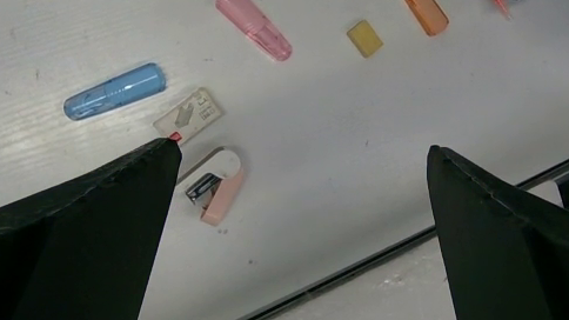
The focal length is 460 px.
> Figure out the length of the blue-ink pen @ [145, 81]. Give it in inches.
3.4 in.
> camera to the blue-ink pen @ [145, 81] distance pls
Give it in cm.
40.2 cm.
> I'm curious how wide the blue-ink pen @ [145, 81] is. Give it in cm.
2.4 cm.
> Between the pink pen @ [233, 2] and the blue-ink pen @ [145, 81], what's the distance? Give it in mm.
106 mm.
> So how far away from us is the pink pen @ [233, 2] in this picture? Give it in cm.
42.7 cm.
